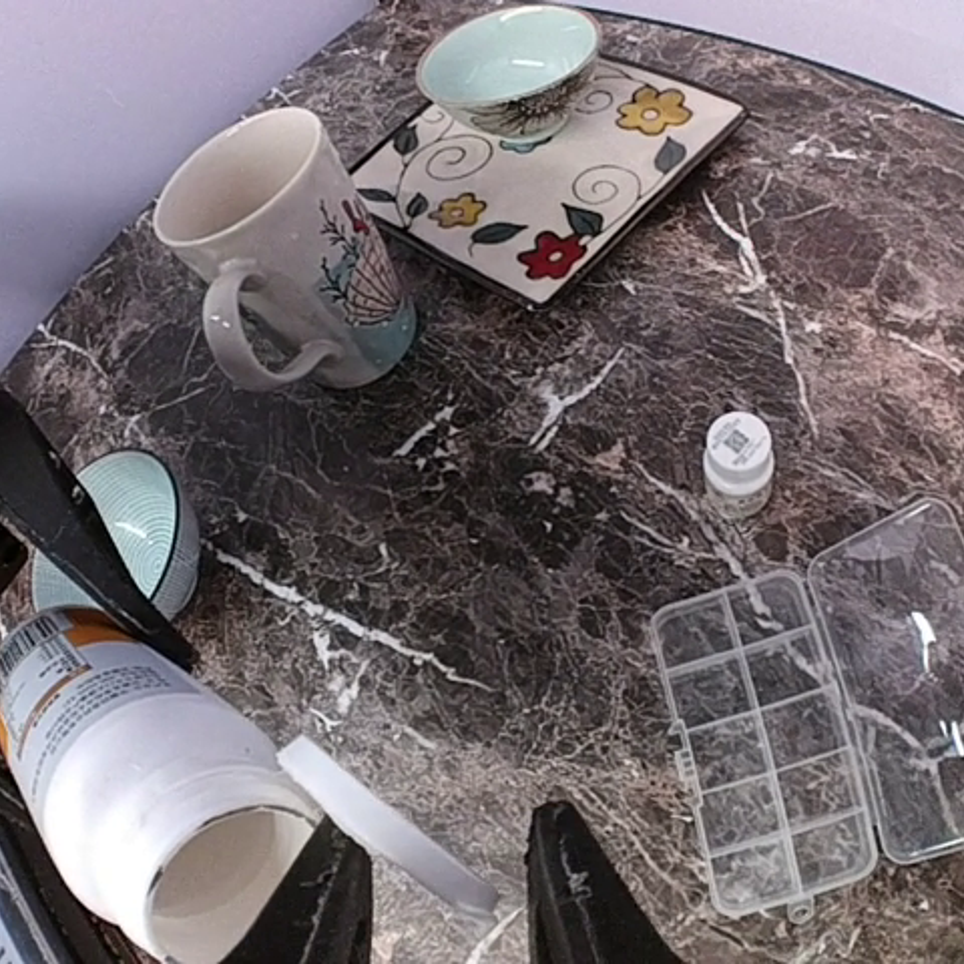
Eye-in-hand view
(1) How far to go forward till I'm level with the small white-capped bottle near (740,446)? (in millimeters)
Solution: 165
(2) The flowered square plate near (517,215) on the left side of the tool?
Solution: no
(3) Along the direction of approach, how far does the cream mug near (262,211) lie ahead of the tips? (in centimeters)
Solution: 22.0
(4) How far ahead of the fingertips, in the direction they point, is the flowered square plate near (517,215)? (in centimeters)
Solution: 35.7
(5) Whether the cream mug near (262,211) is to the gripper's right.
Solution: no
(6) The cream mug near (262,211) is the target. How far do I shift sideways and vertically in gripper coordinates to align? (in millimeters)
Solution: left by 77, up by 75
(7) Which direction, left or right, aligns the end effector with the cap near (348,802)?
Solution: left
